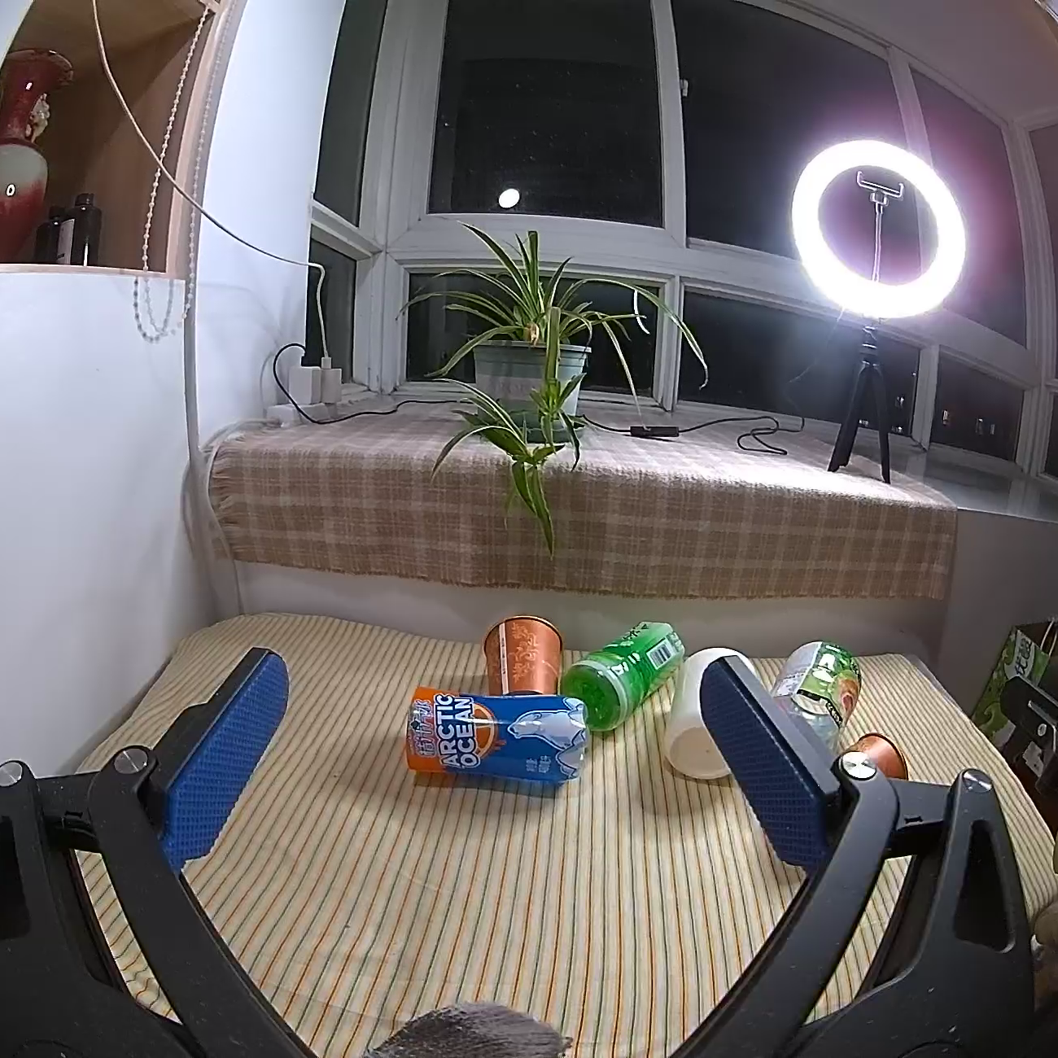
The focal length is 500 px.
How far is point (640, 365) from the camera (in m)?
1.183
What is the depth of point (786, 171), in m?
0.950
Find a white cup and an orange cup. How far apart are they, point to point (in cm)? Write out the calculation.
White cup: pixel (692, 754), depth ≈ 32.3 cm
Orange cup: pixel (521, 648), depth ≈ 40.9 cm
Gap in the image plane ≈ 14.4 cm
Depth gap = 40.9 - 32.3 = 8.6 cm
Straight-line distance = √(gap in the image plane² + depth gap²) = √(14.4² + 8.6²) = 16.8 cm
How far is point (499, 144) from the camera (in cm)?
102.2
